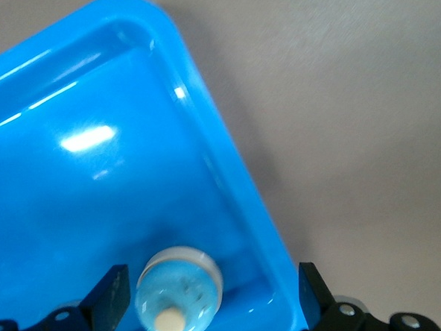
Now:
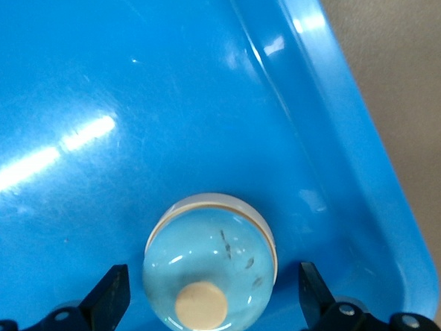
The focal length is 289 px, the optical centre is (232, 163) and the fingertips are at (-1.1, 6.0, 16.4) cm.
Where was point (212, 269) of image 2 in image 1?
[177, 301]
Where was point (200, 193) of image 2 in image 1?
[174, 246]
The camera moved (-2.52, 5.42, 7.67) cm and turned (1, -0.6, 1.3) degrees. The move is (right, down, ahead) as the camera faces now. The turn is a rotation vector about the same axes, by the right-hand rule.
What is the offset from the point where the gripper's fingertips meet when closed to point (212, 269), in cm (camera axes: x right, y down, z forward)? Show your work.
In image 1: (177, 301)
Lens distortion: small
Corrected for the turn = (177, 301) rotated by (-1, 0.6, -1.3) degrees = (183, 308)
Parallax in y = 308 − 269 = 39 px
Pixels from centre = 308 − 163 = 145 px
Depth = (focal length × move down − pixels from centre × move ahead) ÷ parallax = (289 × 5.42 − 145 × 7.67) ÷ 39 = (1566.38 − 1112.15) ÷ 39 = 454.23 ÷ 39 = 11.6 cm
Right of the camera = (x − centre x) × depth ÷ focal length = (212 − 232) × 11.6 ÷ 289 = -0.8 cm
Down from the camera = (y − centre y) × depth ÷ focal length = (269 − 163) × 11.6 ÷ 289 = 4.3 cm
Offset = (right, down, depth) − fingertips = (-0.8, 4.3, 11.6) − (-1.1, 6.0, 16.4) = (0.3, -1.7, -4.8) cm
Is that point where the fingertips would close? no
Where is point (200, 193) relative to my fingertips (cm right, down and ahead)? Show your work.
In image 1: (174, 246)
Lens distortion: small
Corrected for the turn = (174, 246) rotated by (-1, 0.6, -1.3) degrees = (179, 253)
Parallax in y = 253 − 193 = 60 px
Pixels from centre = 253 − 163 = 90 px
Depth = (focal length × move down − pixels from centre × move ahead) ÷ parallax = (289 × 5.42 − 90 × 7.67) ÷ 60 = (1566.38 − 690.3) ÷ 60 = 876.08 ÷ 60 = 14.6 cm
Right of the camera = (x − centre x) × depth ÷ focal length = (200 − 232) × 14.6 ÷ 289 = -1.6 cm
Down from the camera = (y − centre y) × depth ÷ focal length = (193 − 163) × 14.6 ÷ 289 = 1.5 cm
Offset = (right, down, depth) − fingertips = (-1.6, 1.5, 14.6) − (-1.1, 6.0, 16.4) = (-0.5, -4.5, -1.8) cm
Is that point where the fingertips would close? no
